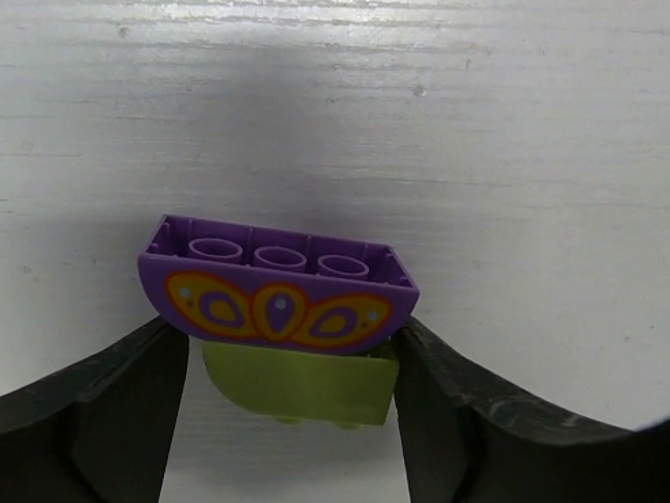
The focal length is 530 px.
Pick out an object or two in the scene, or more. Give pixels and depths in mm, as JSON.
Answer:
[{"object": "lime brick", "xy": [300, 384], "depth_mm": 128}, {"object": "purple brick", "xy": [277, 290], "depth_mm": 118}]

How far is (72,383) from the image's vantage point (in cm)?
9.0

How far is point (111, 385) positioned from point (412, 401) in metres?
0.06

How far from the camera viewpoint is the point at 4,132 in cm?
12.9

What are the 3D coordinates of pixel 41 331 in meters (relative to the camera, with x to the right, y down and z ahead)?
(-0.085, 0.023, 0.148)

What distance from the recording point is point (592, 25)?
0.458ft

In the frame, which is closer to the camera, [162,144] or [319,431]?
[162,144]

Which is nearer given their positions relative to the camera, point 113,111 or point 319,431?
point 113,111

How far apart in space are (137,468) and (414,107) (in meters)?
0.11

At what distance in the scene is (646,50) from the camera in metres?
0.14

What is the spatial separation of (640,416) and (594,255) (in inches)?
2.62

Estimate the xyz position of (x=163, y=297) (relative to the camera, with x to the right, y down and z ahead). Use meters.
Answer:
(-0.038, 0.010, 0.116)

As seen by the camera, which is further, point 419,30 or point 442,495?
point 419,30

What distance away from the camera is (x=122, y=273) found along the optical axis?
14.5 cm

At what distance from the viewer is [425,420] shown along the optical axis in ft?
0.31

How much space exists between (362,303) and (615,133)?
8.8 cm

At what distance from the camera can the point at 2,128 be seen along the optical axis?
0.13m

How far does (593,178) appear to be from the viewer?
0.15 m
